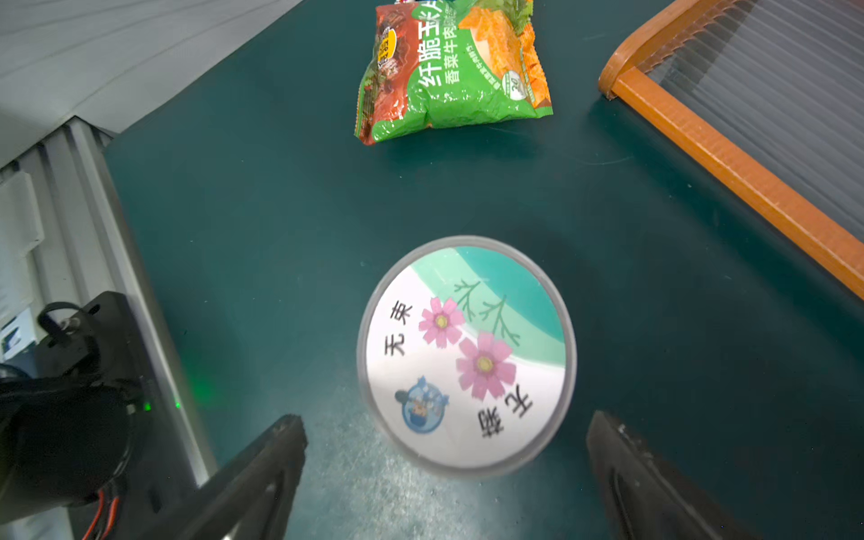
<question>Planning a pinch grasp on the seed container: how wide is it?</question>
<answer>about 0.085 metres</answer>
<question>Estimate depth: the seed container.</question>
<answer>about 0.115 metres</answer>
